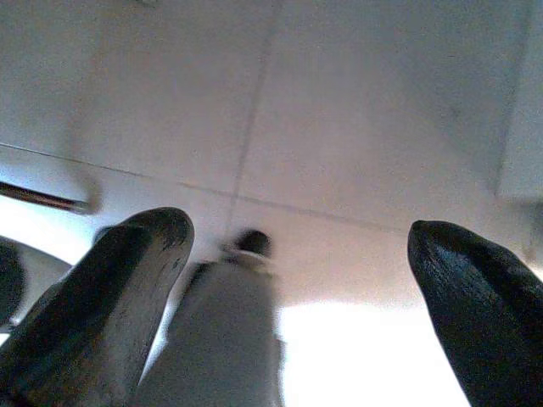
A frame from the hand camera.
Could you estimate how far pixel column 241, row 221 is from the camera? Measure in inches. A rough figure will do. 24
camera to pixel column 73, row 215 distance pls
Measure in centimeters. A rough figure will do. 61
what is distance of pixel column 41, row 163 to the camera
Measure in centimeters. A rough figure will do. 60
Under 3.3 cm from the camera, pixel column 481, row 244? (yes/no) no
